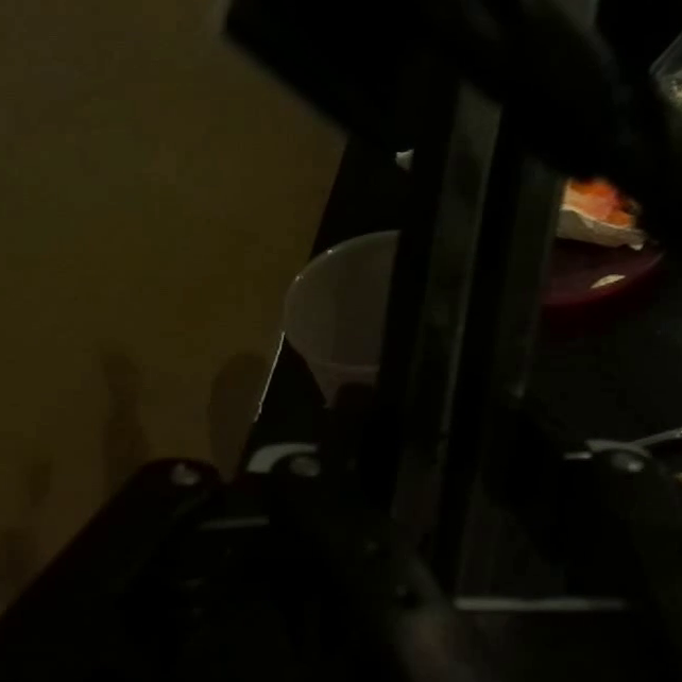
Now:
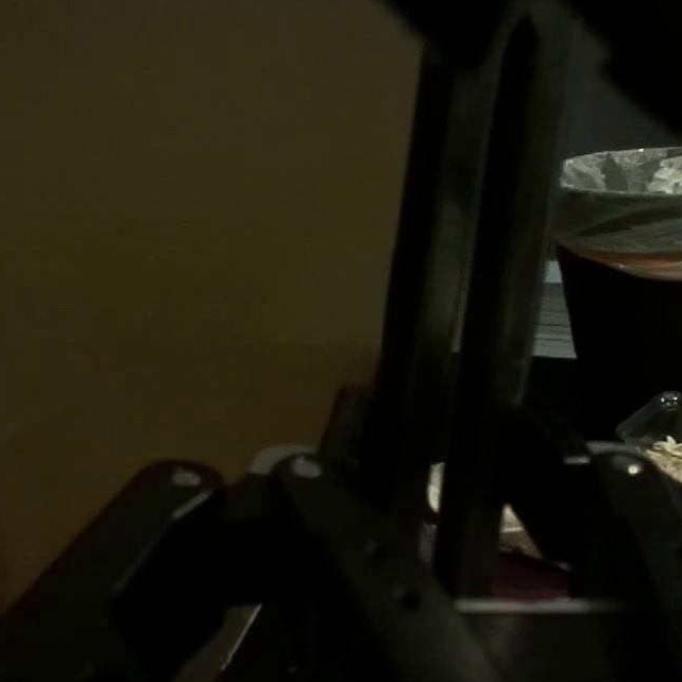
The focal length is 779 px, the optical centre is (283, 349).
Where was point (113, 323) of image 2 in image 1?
[17, 77]
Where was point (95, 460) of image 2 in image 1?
[50, 256]
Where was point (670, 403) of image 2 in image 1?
out of view
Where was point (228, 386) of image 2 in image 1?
[191, 119]
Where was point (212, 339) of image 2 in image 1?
[157, 64]
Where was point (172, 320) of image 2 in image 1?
[97, 52]
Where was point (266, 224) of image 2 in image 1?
out of view
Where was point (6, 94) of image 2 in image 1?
out of view
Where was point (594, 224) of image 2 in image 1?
out of view
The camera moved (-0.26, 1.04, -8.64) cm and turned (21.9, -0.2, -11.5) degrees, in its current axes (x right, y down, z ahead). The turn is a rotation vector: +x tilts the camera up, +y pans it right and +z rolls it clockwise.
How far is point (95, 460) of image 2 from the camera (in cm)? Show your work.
In image 1: (50, 256)
Lens distortion: small
Without the rotation = (50, 256) rotated by (-21.9, 0.2, 11.5) degrees = (42, 511)
Parallax in x = 42 - 95 = -53 px
Pixels from centre = 42 - 283 = -241 px
Depth = (focal length * move right - pixels from centre * move ahead) / parallax = (779 * (-0.26) - (-241) * (-8.64)) / (-53) = (-202.54 - 2082.24) / (-53) = -2284.78 / (-53) = 43.1 cm
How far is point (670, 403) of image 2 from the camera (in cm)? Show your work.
In image 1: out of view, so can't triangulate
Depth by eye ≈ 81.5 cm
